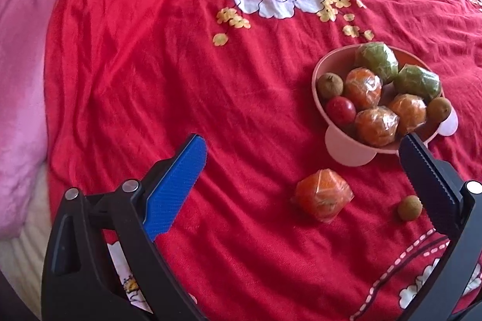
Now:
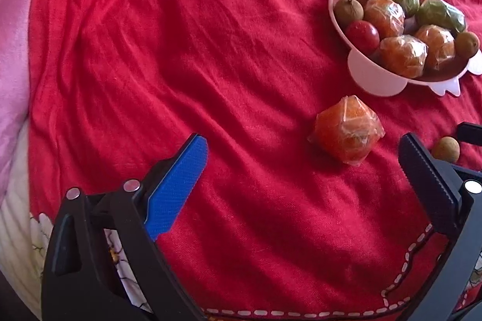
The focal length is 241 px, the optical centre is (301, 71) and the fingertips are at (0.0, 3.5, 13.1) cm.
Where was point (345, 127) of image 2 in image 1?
[317, 196]
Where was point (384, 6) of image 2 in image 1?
[362, 80]
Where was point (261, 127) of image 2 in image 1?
[253, 191]
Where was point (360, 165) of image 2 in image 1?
[332, 221]
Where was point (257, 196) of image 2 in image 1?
[250, 244]
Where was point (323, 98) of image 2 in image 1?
[304, 167]
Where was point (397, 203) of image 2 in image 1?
[364, 249]
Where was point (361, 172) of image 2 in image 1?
[333, 226]
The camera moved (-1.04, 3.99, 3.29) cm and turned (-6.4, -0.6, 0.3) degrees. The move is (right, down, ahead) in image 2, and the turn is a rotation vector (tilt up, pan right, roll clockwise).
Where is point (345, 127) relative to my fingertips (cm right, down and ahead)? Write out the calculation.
Match in image 1: (317, 196)
Lens distortion: too large to triangulate
Depth by eye ≈ 12.8 cm
Right of the camera = (x − centre x) × depth / focal length = (345 − 301) × 12.8 / 241 = 2.3 cm
Down from the camera = (y − centre y) × depth / focal length = (127 − 71) × 12.8 / 241 = 3.0 cm
From the fingertips = (right, down, depth) − fingertips = (2.3, 3.0, 12.8) − (0.0, 3.5, 13.1) = (2.3, -0.5, -0.3) cm
Between the fingers? maybe
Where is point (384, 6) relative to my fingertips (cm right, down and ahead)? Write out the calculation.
Match in image 1: (362, 80)
Lens distortion: too large to triangulate
Depth by eye ≈ 19.4 cm
Right of the camera ≈ 7.2 cm
Down from the camera ≈ -5.7 cm
From the fingertips = (right, down, depth) − fingertips = (7.2, -5.7, 19.4) − (0.0, 3.5, 13.1) = (7.2, -9.2, 6.3) cm
Between the fingers? no
